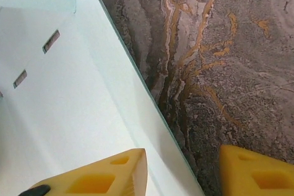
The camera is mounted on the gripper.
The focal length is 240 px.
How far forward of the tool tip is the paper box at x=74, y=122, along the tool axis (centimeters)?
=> Roughly 4.5 cm ahead of the tips.
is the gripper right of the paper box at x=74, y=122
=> yep
